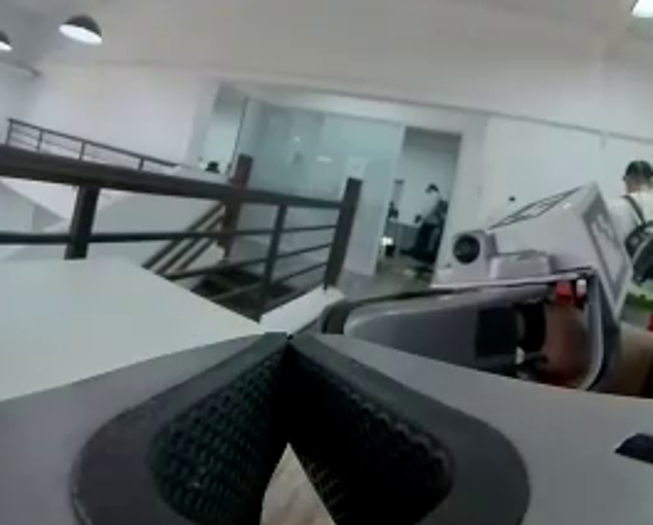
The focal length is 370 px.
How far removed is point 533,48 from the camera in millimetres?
3351

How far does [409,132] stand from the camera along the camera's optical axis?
19.756 ft

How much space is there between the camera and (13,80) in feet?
18.078

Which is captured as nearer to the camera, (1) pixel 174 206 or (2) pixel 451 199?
(1) pixel 174 206

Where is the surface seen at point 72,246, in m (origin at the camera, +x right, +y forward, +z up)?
(-0.793, 1.040, 0.013)

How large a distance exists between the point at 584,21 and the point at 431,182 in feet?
11.099

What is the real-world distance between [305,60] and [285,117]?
2.246 m

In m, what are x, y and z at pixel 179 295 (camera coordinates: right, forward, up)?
(-0.383, 0.962, -0.100)

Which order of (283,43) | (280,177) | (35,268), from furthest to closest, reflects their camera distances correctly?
(280,177) → (283,43) → (35,268)

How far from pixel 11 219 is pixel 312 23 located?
24.723ft

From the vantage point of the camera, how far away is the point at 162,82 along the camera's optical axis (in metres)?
4.918

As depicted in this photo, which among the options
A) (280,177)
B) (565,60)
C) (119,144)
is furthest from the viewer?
(280,177)

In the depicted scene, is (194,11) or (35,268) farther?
(194,11)

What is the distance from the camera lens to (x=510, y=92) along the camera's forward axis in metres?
3.518

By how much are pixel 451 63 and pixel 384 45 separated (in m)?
0.811

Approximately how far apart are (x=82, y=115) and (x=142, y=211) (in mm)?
4047

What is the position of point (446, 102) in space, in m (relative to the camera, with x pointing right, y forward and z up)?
(1.349, 3.758, 1.669)

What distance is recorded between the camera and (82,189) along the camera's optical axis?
3.305 ft

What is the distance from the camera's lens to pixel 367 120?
5.971 meters

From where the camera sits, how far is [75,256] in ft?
3.442

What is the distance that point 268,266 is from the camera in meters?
2.539

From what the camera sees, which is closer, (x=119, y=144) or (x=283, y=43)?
(x=283, y=43)

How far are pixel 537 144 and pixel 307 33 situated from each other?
301.7cm
